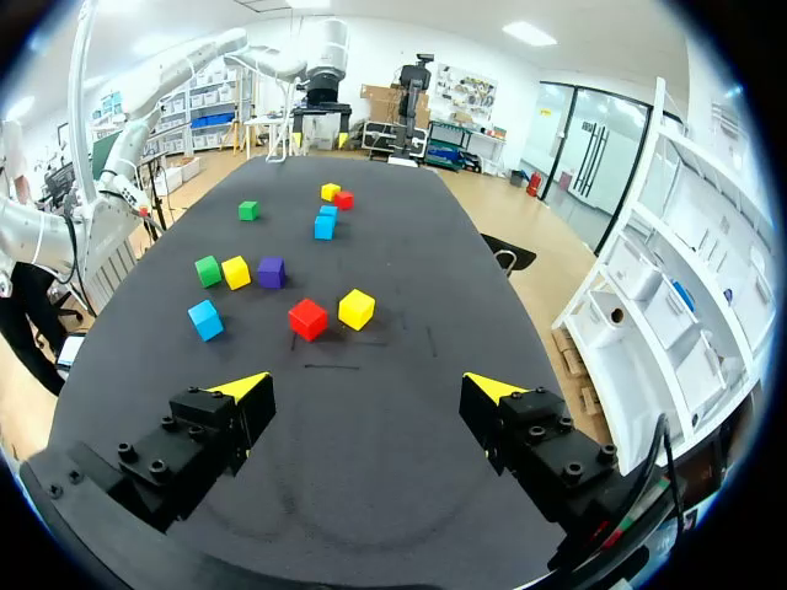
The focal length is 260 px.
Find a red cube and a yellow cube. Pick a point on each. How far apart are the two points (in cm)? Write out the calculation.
Red cube: pixel (308, 316), depth ≈ 27.1 cm
Yellow cube: pixel (357, 307), depth ≈ 29.1 cm
Offset across the image ≈ 5.2 cm
Depth offset = 29.1 - 27.1 = 2.0 cm
Straight-line distance = sqrt(offset across the image^2 + depth offset^2) = sqrt(5.2^2 + 2.0^2) = 5.6 cm
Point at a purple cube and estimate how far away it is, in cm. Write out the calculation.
Pixel: (272, 277)
Opposite edges: (271, 257), (271, 288)
Size in pixels = 288 - 257 = 31 px
True size ≈ 4.1 cm
Distance = focal length * true size / size in pixels = 260 * 4.1 / 31 = 34.4 cm
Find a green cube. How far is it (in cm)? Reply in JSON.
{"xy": [209, 269], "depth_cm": 30.4}
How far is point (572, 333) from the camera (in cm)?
125.4
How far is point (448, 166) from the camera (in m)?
3.806
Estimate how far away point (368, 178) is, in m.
0.704
